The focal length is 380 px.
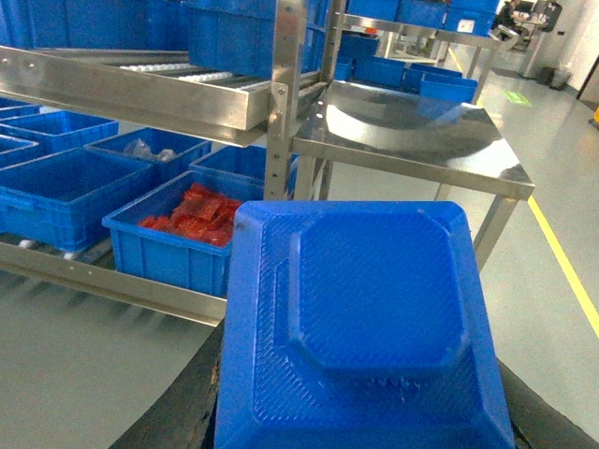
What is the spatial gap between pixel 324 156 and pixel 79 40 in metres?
0.654

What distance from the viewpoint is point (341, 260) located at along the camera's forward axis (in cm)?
6.5

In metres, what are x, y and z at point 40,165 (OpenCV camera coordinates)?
(-0.898, -0.233, 1.264)

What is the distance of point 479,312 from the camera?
0.213 feet

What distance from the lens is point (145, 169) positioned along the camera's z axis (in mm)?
1345

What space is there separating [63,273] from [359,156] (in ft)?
2.893

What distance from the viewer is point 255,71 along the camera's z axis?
112.3 centimetres

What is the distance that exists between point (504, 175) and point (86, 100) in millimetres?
894

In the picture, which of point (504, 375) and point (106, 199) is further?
point (106, 199)

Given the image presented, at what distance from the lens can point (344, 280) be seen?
64 mm

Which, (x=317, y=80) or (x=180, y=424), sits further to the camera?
(x=317, y=80)

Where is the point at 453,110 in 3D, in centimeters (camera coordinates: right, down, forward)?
(48.5, -41.2, 125.5)

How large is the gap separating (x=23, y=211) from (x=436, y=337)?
4.250 ft

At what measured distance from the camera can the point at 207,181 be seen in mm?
1366

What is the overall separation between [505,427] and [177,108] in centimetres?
74.9

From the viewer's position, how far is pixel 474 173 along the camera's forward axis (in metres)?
0.843

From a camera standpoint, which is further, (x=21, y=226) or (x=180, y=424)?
(x=21, y=226)

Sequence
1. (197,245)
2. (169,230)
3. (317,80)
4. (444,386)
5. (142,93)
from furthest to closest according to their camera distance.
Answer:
(317,80) > (169,230) > (197,245) > (142,93) > (444,386)

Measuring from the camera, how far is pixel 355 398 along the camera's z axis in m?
0.061

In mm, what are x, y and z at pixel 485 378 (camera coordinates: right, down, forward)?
(29, 24, 62)

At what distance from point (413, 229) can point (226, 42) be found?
1202mm

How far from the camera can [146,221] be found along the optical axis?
1.120 meters

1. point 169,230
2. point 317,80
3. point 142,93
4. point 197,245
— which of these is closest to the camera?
point 142,93
